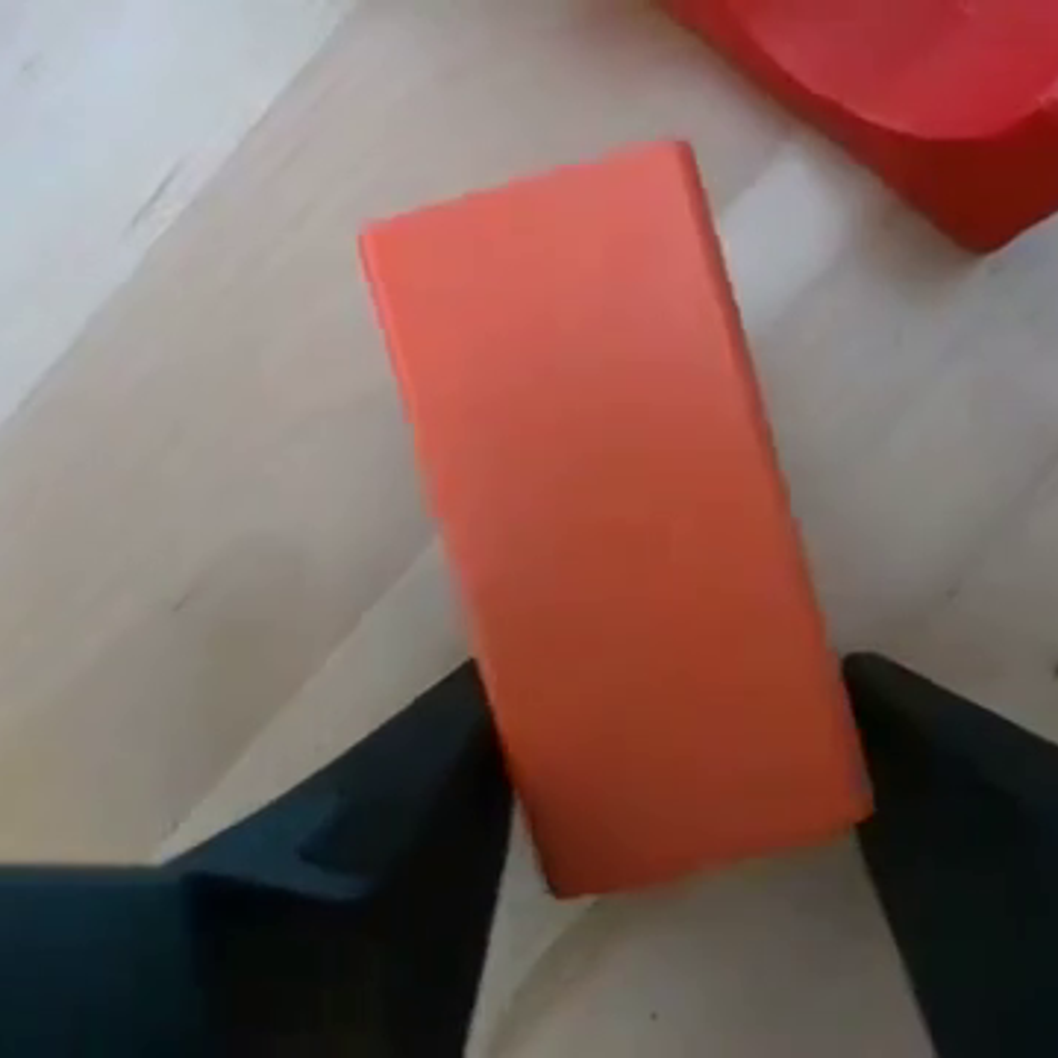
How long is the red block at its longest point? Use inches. The object referred to as the red block is roughly 2.3 in long.
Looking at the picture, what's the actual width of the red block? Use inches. The red block is roughly 1.1 in across.
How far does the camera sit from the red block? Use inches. The red block has a depth from the camera of 3.0 in.
